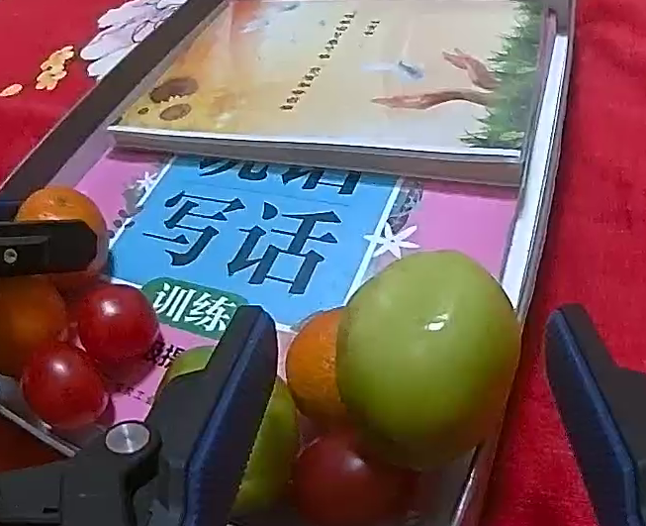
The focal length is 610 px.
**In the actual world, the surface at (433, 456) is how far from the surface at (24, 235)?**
I'd say 5.9in.

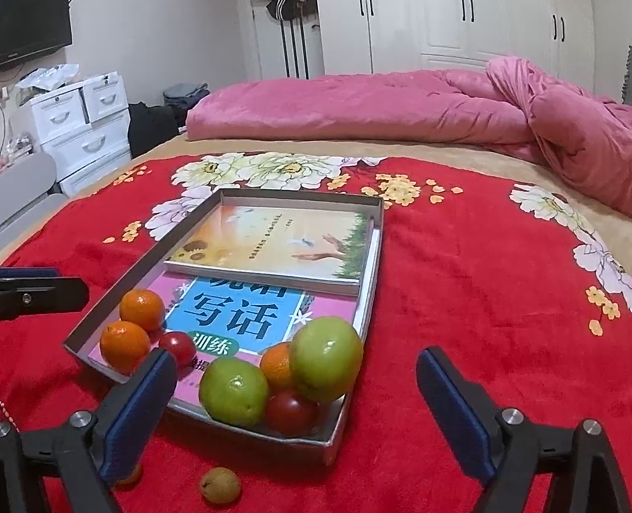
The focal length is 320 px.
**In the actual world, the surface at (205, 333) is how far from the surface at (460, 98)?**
I'd say 29.2in.

